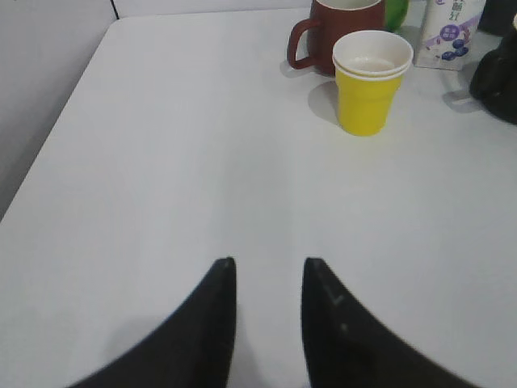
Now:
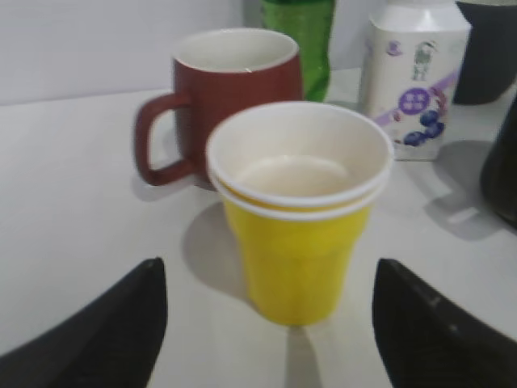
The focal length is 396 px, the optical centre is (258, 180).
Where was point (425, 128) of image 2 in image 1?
[455, 50]
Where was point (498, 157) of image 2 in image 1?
[478, 67]
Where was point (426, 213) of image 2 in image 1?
[442, 98]
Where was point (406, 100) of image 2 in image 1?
[445, 31]
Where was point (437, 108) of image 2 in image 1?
[463, 38]
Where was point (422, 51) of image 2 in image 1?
[457, 3]
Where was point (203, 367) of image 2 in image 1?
[317, 143]
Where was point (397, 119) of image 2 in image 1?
[439, 42]
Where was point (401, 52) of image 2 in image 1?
[444, 3]
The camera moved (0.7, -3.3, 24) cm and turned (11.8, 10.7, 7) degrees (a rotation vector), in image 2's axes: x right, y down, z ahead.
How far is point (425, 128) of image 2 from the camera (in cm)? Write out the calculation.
Match in image 1: (455, 50)
Lens distortion: small
With the camera's turn undone = (455, 50) rotated by (-11.8, -10.7, -7) degrees = (353, 125)
Shift in x = 353 − 425 = -72 px
Pixels from centre = 353 − 258 = 95 px
Depth = (focal length × move right − pixels from centre × move ahead) / shift = (396 × 0.7 − 95 × 24) / (-72) = (277.2 − 2280) / (-72) = -2002.8 / (-72) = 27.8 cm
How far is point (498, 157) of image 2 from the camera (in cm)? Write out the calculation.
Match in image 1: (478, 67)
Lens distortion: small
With the camera's turn undone = (478, 67) rotated by (-11.8, -10.7, -7) degrees = (374, 138)
Shift in x = 374 − 498 = -124 px
Pixels from centre = 374 − 258 = 116 px
Depth = (focal length × move right − pixels from centre × move ahead) / shift = (396 × 0.7 − 116 × 24) / (-124) = (277.2 − 2784) / (-124) = -2506.8 / (-124) = 20.2 cm
